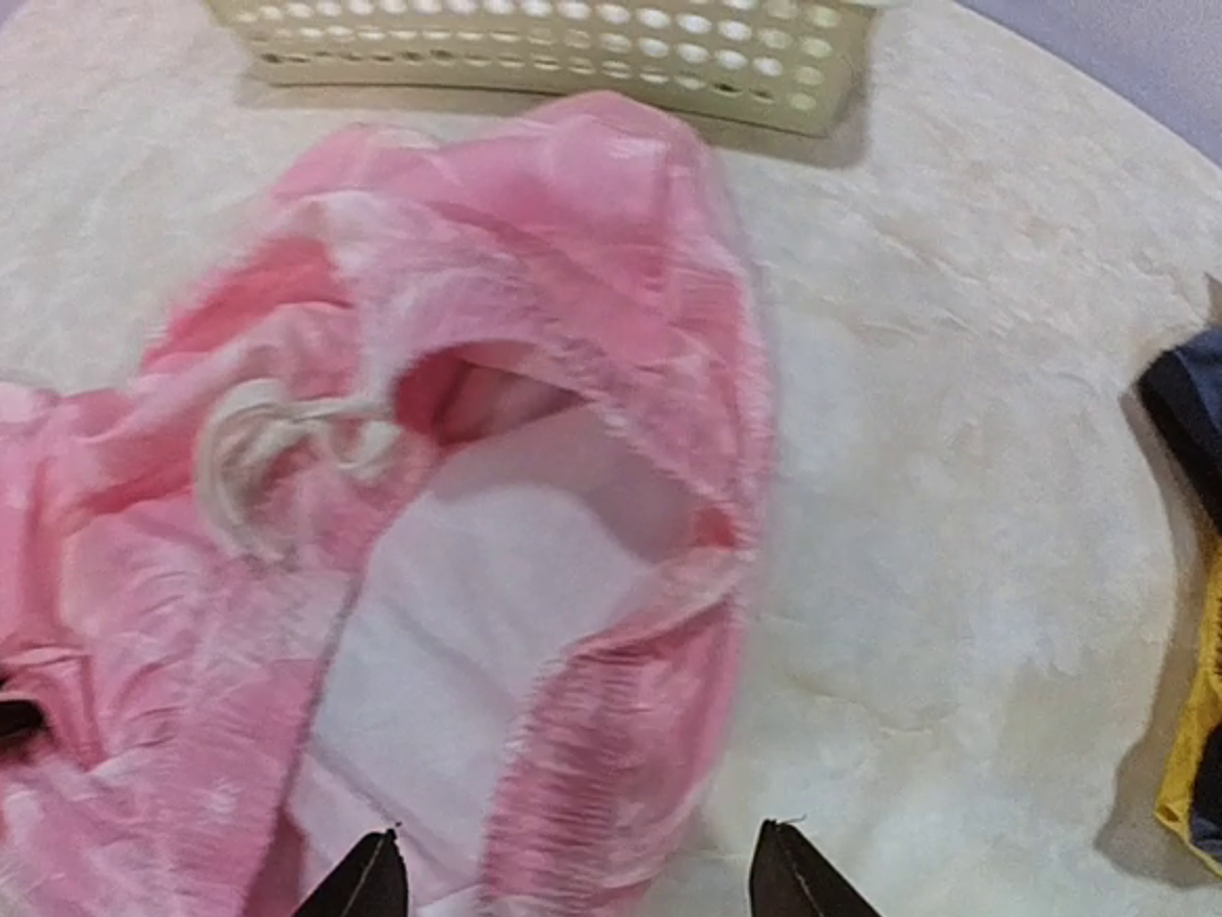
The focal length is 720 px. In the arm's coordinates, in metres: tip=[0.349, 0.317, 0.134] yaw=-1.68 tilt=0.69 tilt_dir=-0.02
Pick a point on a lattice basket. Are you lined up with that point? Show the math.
Lattice basket: pixel (779, 63)
Spot straight below the gripper: (609, 766)
Offset right in the picture: about 0.075 m
Offset up in the picture: about 0.241 m
Picture right, in the arm's axes = (cos(yaw), sin(yaw)) = (cos(-1.68), sin(-1.68)) = (-0.109, -0.994)
Picture up, in the arm's axes = (-sin(yaw), cos(yaw)) = (0.994, -0.109)
Move = offset right * picture right + offset up * picture up = 0.075 * (-0.109, -0.994) + 0.241 * (0.994, -0.109) = (0.231, -0.101) m
Target = tip + move = (0.349, 0.317) + (0.231, -0.101) = (0.580, 0.216) m
Length of the move = sqrt(0.231^2 + (-0.101)^2) = 0.252 m
Lined up (within 0.02 m)? 0.252 >= 0.02, so no
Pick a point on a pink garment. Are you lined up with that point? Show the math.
Pink garment: pixel (444, 444)
Spot straight below the gripper: (609, 766)
Offset right in the picture: about -0.052 m
Offset up in the picture: about 0.106 m
Picture right, in the arm's axes = (cos(yaw), sin(yaw)) = (cos(-1.68), sin(-1.68)) = (-0.109, -0.994)
Picture up, in the arm's axes = (-sin(yaw), cos(yaw)) = (0.994, -0.109)
Move = offset right * picture right + offset up * picture up = -0.052 * (-0.109, -0.994) + 0.106 * (0.994, -0.109) = (0.111, 0.040) m
Target = tip + move = (0.349, 0.317) + (0.111, 0.040) = (0.460, 0.357) m
Length of the move = sqrt(0.111^2 + 0.040^2) = 0.118 m
Lined up (within 0.02 m)? 0.118 >= 0.02, so no
